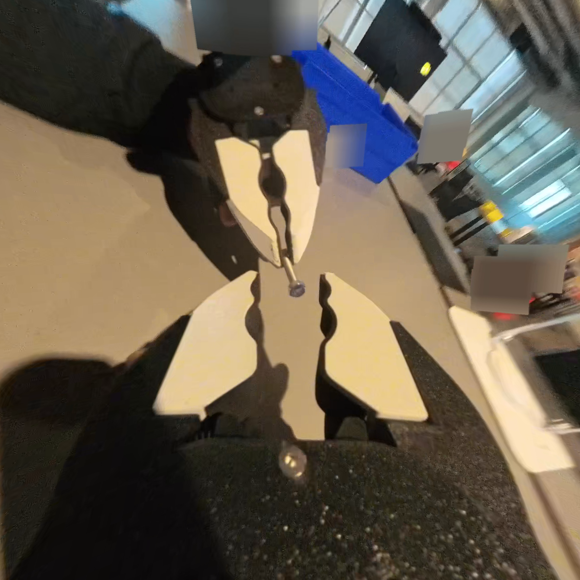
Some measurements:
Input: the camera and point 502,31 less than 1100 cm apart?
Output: Yes
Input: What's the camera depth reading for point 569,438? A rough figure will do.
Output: 39 cm
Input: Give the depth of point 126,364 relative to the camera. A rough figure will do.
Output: 14 cm
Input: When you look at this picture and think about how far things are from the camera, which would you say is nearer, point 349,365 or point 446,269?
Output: Point 349,365
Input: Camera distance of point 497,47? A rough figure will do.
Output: 496 cm
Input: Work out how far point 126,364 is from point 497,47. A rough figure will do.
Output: 818 cm
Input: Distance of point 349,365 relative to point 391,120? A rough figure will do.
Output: 69 cm
